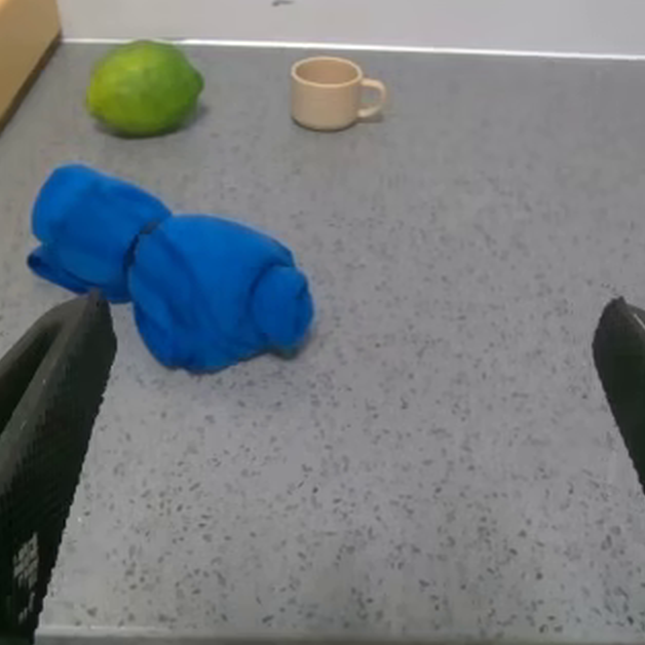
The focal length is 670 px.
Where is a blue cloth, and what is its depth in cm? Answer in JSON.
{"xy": [210, 278], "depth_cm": 32.1}
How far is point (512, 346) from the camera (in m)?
0.36
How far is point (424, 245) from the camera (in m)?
0.42
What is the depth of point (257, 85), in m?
0.57
